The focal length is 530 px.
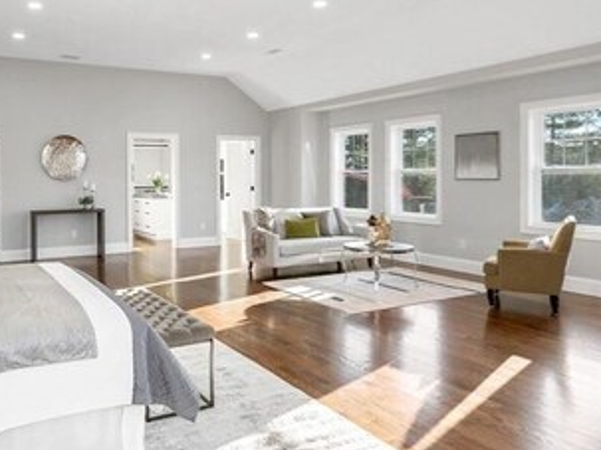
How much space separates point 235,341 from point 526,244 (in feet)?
10.8

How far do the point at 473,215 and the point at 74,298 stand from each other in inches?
227

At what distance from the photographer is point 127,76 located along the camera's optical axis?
788 centimetres

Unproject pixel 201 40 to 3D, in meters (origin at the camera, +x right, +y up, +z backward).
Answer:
(-1.29, 2.36, -6.45)

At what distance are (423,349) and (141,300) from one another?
2.09 meters

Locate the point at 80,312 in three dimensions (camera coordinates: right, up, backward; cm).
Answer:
(-101, -40, -228)

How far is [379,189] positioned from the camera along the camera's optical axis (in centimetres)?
836

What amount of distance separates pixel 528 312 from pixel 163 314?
12.2 feet

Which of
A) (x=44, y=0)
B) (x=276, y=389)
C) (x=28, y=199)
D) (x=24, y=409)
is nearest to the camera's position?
(x=24, y=409)

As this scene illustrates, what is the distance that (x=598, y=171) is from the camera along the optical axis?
614 cm

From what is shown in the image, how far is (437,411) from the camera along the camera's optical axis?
3.16 m

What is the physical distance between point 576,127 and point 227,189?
590 centimetres

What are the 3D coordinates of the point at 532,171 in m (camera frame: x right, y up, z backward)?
(2.55, 0.65, -6.69)

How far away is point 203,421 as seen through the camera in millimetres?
2796

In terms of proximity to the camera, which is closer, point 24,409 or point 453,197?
point 24,409

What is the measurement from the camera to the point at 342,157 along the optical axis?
29.9 ft

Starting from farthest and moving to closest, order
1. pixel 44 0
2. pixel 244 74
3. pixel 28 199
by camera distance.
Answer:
pixel 244 74
pixel 28 199
pixel 44 0

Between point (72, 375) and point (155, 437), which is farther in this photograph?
point (155, 437)

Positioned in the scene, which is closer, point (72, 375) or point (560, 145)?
point (72, 375)

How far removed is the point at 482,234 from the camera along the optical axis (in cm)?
717

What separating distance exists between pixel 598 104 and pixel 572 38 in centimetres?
84

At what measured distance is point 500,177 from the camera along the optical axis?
273 inches

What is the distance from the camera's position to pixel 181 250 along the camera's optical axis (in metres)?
8.37
